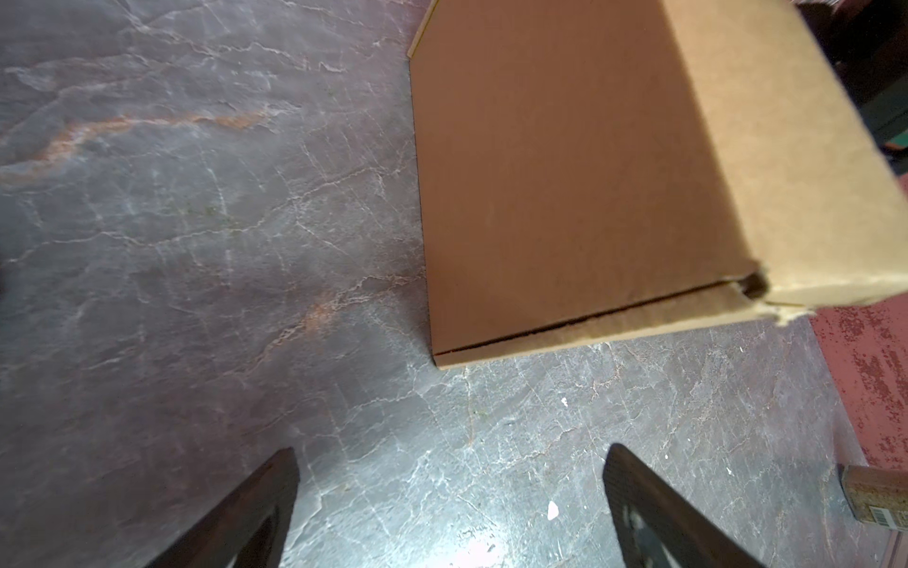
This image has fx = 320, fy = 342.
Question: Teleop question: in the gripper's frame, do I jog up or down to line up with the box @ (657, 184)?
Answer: Move up.

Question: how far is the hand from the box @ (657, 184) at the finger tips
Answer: Close to 9.2 cm.

